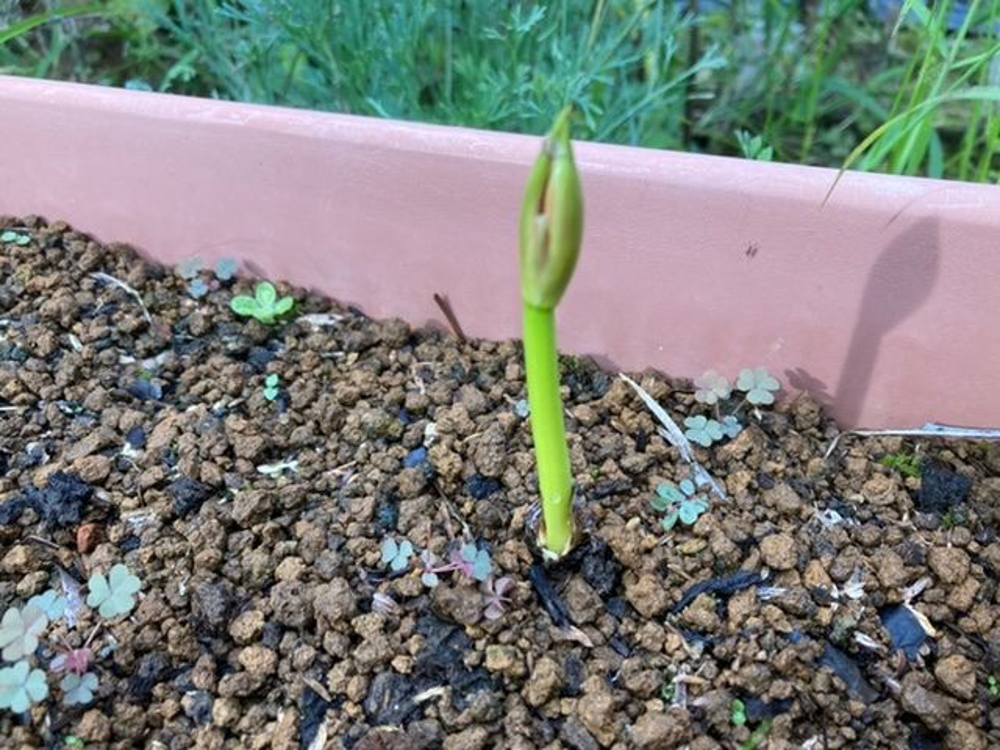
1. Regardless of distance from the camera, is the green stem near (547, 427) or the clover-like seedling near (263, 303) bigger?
my pick is the green stem
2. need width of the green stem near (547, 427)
Looks like 0.8 centimeters.
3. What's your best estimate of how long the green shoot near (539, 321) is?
I make the green shoot near (539, 321) about 10.3 centimeters.
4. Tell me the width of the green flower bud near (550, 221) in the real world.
That'd be about 1.4 centimeters.
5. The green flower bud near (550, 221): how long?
4.4 centimeters end to end.
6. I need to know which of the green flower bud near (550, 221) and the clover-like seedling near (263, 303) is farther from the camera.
Probably the clover-like seedling.
